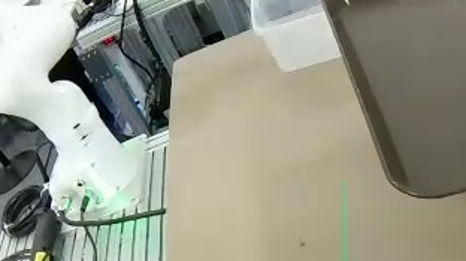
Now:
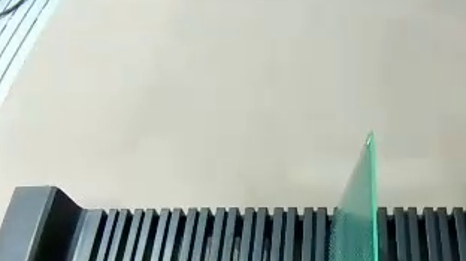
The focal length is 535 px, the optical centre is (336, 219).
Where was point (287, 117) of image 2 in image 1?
out of view
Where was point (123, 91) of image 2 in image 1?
out of view
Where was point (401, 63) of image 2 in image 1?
out of view
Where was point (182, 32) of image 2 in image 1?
out of view
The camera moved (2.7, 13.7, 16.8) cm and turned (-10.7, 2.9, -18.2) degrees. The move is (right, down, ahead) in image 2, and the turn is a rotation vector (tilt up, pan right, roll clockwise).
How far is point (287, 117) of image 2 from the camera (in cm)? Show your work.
In image 1: out of view, so can't triangulate
Estimated depth ≈ 34.7 cm
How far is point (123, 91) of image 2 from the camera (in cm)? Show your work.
In image 1: out of view, so can't triangulate
Estimated depth ≈ 36.8 cm
